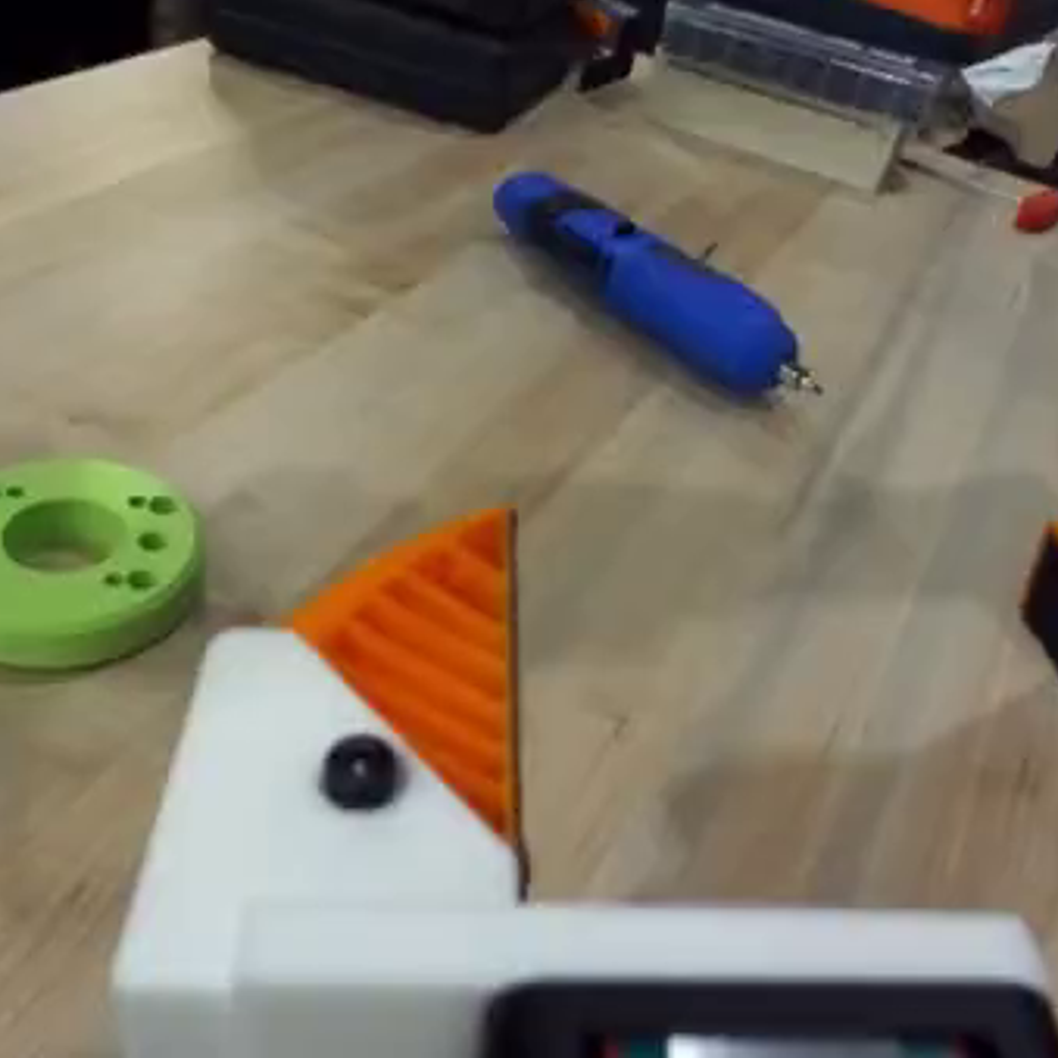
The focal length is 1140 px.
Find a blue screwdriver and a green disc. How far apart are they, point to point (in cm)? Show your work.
Blue screwdriver: at (688, 307), depth ≈ 54.7 cm
Green disc: at (57, 553), depth ≈ 39.1 cm
Offset in the image plane ≈ 26.6 cm
Depth offset = 54.7 - 39.1 = 15.6 cm
Total distance = √(offset in the image plane² + depth offset²) = √(26.6² + 15.6²) = 30.8 cm
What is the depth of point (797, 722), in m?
0.390
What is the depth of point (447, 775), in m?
0.140
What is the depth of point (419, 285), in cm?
59.1
